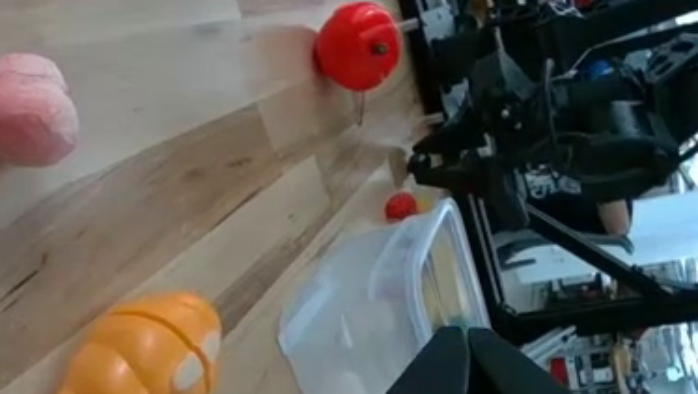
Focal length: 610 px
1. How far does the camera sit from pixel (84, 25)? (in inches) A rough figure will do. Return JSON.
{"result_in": 10}
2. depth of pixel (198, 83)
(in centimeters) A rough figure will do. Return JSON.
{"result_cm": 30}
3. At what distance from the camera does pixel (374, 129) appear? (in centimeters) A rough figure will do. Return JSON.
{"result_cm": 52}
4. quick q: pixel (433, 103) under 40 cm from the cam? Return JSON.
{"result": false}
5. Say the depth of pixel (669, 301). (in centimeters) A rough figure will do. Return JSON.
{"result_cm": 69}
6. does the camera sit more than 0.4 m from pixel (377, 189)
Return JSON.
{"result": true}
